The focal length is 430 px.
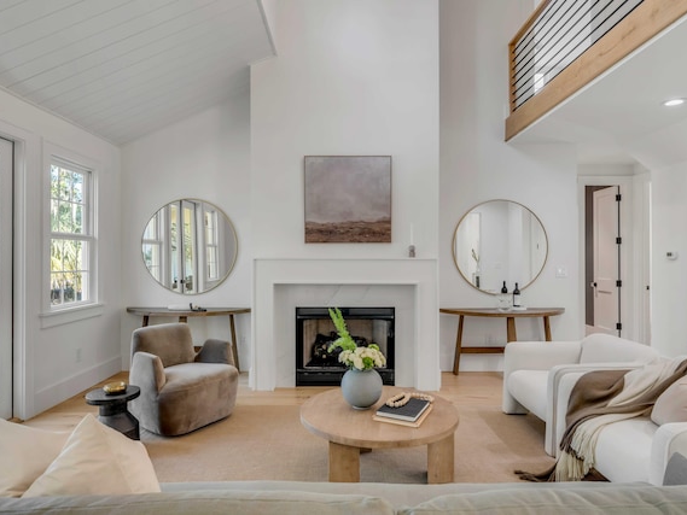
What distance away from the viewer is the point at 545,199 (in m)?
4.69

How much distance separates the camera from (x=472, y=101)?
185 inches

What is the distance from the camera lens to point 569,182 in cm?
466

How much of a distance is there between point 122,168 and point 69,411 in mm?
2523

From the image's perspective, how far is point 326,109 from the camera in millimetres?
4125

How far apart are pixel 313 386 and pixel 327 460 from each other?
1.49 meters

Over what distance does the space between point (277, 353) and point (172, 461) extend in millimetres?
1603

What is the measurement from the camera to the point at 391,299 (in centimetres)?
418

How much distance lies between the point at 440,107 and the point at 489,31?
1011mm

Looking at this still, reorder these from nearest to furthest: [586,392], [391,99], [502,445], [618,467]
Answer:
[618,467], [586,392], [502,445], [391,99]

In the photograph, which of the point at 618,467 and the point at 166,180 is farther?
the point at 166,180

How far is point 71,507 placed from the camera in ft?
2.73

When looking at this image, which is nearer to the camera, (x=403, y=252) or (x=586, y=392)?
(x=586, y=392)

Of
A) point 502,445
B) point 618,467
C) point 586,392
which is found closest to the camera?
point 618,467

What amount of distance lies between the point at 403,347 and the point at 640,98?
9.14 feet

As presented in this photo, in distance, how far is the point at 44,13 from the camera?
101 inches

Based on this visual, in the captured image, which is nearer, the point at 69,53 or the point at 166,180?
the point at 69,53

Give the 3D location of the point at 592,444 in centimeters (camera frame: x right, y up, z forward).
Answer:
(120, -91, 209)

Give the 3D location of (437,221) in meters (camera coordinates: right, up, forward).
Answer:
(0.89, 0.34, 4.07)

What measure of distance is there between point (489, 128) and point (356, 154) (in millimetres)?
1632

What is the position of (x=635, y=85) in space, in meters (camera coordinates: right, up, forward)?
(1.98, 1.17, 2.92)

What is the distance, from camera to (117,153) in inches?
181

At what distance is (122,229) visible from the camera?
183 inches
